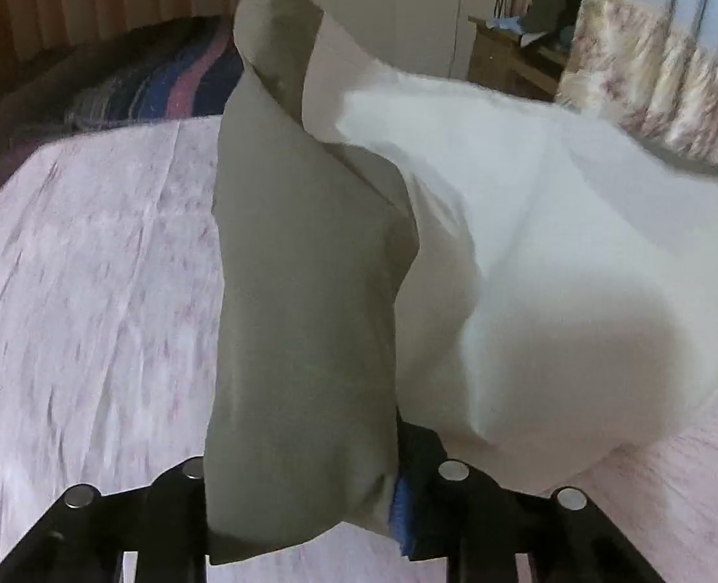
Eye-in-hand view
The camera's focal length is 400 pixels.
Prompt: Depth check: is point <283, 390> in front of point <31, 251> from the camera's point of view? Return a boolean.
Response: True

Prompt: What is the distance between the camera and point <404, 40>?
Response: 215.0 centimetres

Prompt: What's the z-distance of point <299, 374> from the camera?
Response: 8.3 centimetres

